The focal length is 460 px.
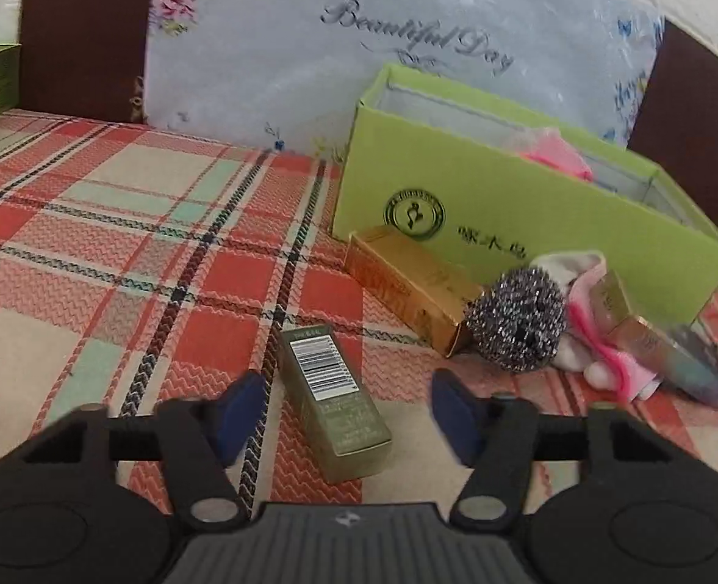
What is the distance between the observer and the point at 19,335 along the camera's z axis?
16.0 centimetres

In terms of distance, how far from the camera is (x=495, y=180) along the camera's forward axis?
9.55 inches

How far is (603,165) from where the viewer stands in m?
0.366

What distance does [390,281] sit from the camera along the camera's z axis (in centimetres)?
23.5

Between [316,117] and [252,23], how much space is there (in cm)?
10.6

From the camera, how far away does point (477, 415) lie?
4.16 inches

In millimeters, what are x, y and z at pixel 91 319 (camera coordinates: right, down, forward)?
(-122, 14, 182)

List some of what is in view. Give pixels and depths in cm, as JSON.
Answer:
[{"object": "light green box", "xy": [506, 219], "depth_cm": 25.5}, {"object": "small olive box", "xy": [332, 403], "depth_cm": 15.9}, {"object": "iridescent long box", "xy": [670, 348], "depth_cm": 21.2}, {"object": "gold box", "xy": [415, 290], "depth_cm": 22.5}, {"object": "pink-white cloth", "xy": [612, 360], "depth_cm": 21.5}, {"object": "steel scourer", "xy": [519, 317], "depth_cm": 18.6}]

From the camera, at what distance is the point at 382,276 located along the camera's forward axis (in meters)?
0.238

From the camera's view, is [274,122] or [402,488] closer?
[402,488]

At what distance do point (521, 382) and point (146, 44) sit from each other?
0.406 metres

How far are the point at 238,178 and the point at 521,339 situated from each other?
0.234 meters

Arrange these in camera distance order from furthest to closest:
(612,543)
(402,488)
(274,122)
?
(274,122) > (402,488) > (612,543)

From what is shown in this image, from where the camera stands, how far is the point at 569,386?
22.5 centimetres

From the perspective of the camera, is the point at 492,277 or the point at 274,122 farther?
the point at 274,122

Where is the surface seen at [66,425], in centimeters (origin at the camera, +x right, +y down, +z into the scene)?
(-6.2, 2.9, 7.9)

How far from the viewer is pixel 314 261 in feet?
0.850

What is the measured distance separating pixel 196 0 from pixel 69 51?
0.487 ft
